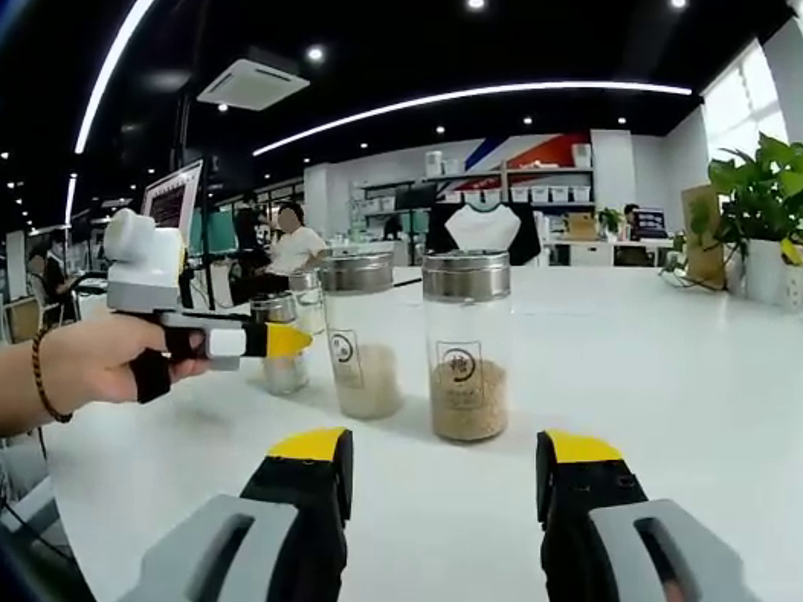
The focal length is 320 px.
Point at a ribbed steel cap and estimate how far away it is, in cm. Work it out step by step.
Pixel: (458, 274)
Edges: (423, 275), (509, 275)
Size in the image = 509 − 423 = 86 px
Physical size ≈ 4.9 cm
Depth = focal length × physical size ÷ size in the image = 320 × 4.9 ÷ 86 = 18.2 cm
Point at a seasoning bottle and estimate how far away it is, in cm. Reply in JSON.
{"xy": [286, 373], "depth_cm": 25.8}
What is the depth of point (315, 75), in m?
2.704
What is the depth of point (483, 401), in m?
0.188
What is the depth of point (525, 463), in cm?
16.8
